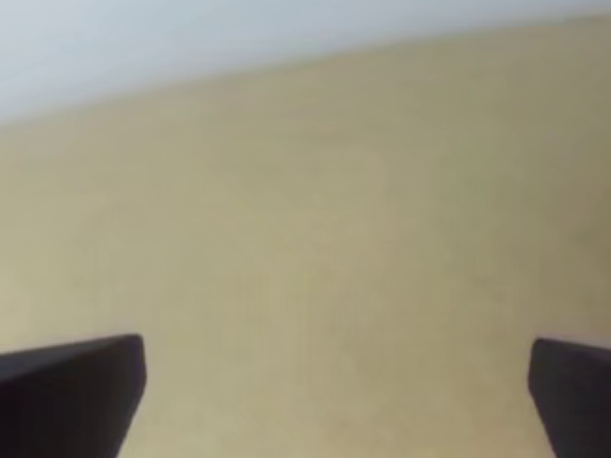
Compute the depth of point (x=432, y=130) in camera coordinates. Use cm. Roughly is fine.
43 cm
please estimate depth for point (x=35, y=155)
Use cm. Roughly is fine.
50 cm
Farther one, point (x=149, y=247) or point (x=46, y=37)?
point (x=46, y=37)
Pick the nearer of point (x=464, y=399) and point (x=96, y=86).
point (x=464, y=399)
Let me know the depth of point (x=331, y=252). Use cm. Roughly is fine.
34 cm
